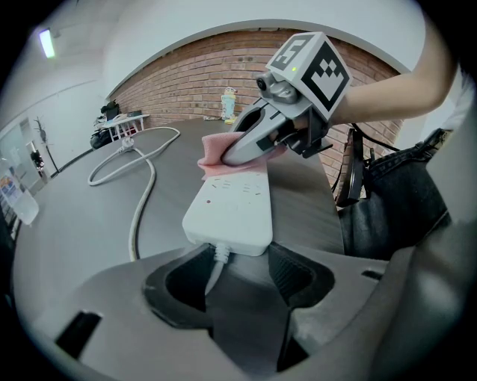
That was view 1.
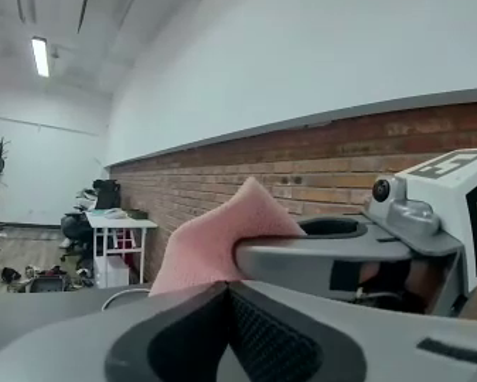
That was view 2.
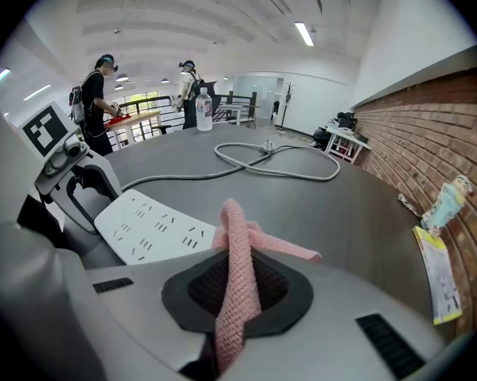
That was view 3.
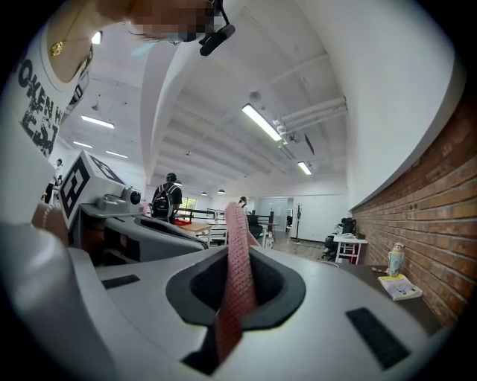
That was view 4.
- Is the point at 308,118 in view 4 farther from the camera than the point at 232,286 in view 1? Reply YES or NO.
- YES
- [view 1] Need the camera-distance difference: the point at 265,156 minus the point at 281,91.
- About 0.081 meters
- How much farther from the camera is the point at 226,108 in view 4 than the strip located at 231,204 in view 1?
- 2.175 meters
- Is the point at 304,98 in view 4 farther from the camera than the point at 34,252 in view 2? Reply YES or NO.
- NO
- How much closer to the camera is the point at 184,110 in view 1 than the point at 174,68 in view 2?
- 0.745 meters
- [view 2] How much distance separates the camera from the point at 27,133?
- About 3.240 meters
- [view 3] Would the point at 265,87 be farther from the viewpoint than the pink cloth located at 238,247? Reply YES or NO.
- YES
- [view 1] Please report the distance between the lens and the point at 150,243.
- About 0.100 meters
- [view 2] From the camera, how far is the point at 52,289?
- About 1.567 meters
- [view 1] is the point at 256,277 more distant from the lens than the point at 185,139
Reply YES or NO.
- NO
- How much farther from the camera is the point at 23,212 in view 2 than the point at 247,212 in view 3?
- 3.103 meters
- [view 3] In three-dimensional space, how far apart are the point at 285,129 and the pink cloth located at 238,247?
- About 5.503 meters
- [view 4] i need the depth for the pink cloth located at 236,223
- About 0.100 meters
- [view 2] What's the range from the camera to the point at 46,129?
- About 3.497 meters
